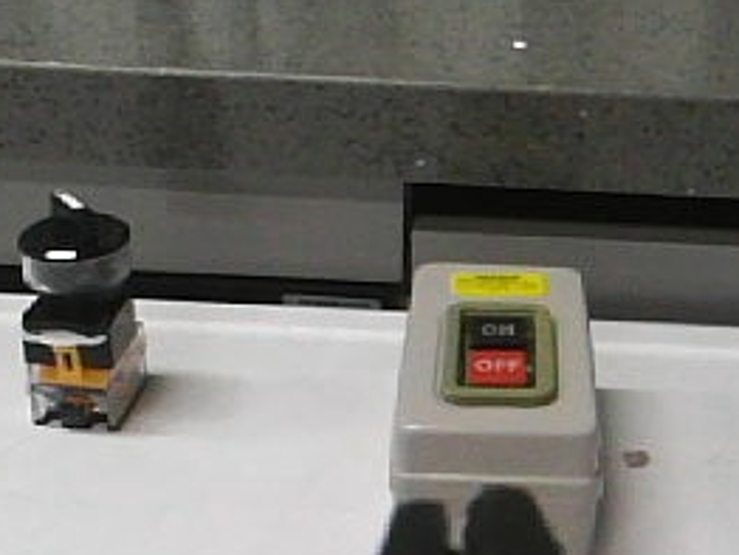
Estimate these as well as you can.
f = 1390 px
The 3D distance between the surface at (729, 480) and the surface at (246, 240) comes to 20.2 centimetres.
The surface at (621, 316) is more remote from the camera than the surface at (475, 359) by 12.0 centimetres.
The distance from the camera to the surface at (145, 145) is 51.0 centimetres.
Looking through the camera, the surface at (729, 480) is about 44.2 centimetres away.
